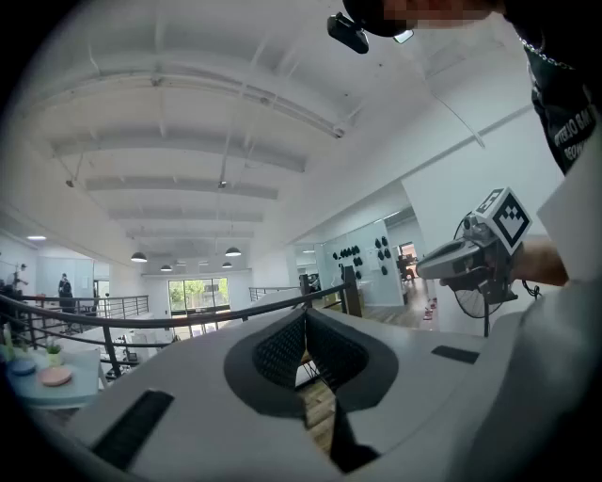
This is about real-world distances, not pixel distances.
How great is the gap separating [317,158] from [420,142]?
2.004 metres

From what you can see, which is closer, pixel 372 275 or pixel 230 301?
pixel 372 275

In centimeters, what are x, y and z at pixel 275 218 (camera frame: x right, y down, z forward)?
(-90.1, -68.4, 451.5)

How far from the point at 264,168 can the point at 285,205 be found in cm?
116.8

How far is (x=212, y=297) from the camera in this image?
6.098 metres

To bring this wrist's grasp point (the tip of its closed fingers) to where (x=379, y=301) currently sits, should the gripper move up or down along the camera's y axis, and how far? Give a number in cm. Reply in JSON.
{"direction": "down", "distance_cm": 172.5}

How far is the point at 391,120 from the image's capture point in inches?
55.49

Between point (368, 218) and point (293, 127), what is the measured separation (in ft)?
8.755

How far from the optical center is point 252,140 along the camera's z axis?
2262mm

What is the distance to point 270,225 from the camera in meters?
4.845

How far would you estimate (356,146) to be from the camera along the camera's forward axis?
197.1 cm

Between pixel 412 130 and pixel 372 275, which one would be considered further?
pixel 372 275

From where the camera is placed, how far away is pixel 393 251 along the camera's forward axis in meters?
3.437

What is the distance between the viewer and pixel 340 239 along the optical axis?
4.830 metres

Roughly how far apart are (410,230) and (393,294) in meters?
4.172

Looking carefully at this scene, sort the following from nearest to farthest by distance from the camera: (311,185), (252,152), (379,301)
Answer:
(252,152) → (311,185) → (379,301)

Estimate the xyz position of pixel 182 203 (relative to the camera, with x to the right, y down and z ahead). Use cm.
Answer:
(-371.3, -111.3, 353.0)

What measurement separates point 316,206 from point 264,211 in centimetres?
295.8

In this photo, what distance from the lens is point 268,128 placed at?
6.812ft

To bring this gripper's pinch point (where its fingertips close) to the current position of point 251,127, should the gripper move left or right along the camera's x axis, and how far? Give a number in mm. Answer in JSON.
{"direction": "left", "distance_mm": 850}

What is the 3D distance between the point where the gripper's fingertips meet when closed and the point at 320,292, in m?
1.870

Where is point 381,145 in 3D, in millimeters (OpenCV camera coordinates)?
(1088, -1316, 1618)

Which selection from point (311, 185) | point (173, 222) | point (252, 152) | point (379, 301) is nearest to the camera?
point (252, 152)

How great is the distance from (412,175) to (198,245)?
733.8 cm

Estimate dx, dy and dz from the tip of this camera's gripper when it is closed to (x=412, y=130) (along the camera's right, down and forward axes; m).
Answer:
(1.329, -1.396, 1.111)

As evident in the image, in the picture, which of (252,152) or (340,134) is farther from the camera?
(252,152)

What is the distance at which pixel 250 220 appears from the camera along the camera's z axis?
5229 mm
